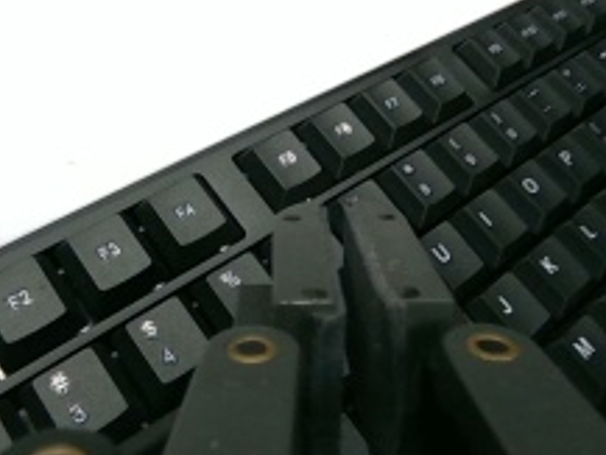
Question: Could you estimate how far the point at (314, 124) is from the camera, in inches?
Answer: 6.0

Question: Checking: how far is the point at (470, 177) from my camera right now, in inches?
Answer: 6.2

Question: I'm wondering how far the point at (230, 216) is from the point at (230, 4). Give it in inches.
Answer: 3.8

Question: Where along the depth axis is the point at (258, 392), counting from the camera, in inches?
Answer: 2.5

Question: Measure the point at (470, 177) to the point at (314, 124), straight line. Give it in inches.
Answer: 1.7

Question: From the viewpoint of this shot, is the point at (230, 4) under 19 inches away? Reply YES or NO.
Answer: YES

